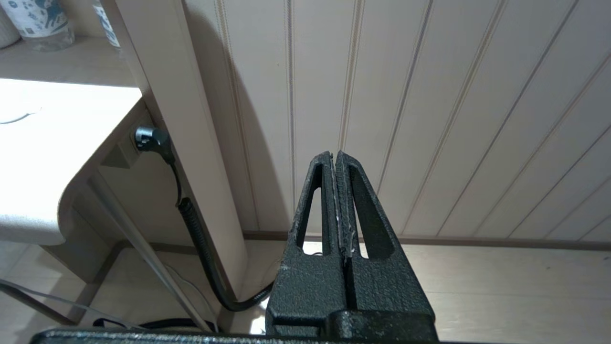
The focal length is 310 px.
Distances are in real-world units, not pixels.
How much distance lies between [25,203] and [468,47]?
0.659 m

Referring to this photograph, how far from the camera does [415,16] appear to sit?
20.45 inches

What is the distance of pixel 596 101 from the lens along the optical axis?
0.579 metres

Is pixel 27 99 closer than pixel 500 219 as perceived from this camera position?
Yes

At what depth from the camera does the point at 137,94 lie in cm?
42.0

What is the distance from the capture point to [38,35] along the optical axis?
1.606 feet

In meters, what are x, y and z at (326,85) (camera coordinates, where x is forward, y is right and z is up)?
(0.645, 0.041, 0.179)

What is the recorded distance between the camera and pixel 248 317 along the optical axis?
0.955 metres

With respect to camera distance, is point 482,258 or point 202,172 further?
point 482,258

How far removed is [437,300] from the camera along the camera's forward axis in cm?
95.8

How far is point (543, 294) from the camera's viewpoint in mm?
956

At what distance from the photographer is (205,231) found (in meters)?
0.654

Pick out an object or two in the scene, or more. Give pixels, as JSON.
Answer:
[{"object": "black corrugated cable", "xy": [200, 244]}]

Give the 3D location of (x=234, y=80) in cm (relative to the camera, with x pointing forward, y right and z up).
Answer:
(66.1, -15.6, 19.5)

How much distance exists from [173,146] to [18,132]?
0.177m

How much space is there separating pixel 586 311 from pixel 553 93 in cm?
75.9

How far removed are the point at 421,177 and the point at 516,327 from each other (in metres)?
0.554

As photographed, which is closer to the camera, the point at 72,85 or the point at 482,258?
the point at 72,85
